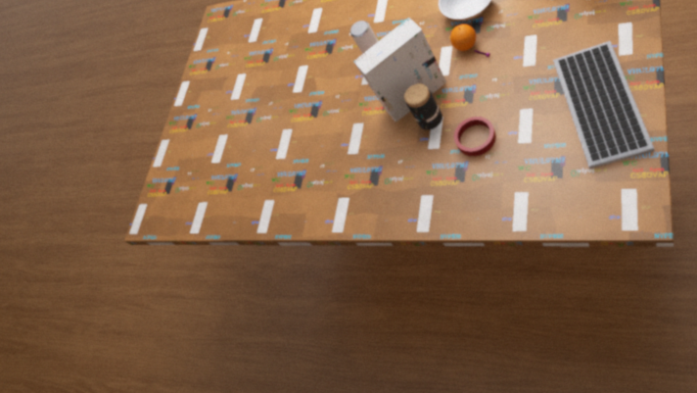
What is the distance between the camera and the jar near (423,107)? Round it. 1.4 meters
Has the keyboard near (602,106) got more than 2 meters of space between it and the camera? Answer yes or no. no
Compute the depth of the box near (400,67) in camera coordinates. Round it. 1.4 meters
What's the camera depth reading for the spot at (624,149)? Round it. 1.2 meters
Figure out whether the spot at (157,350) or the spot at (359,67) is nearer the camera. the spot at (359,67)
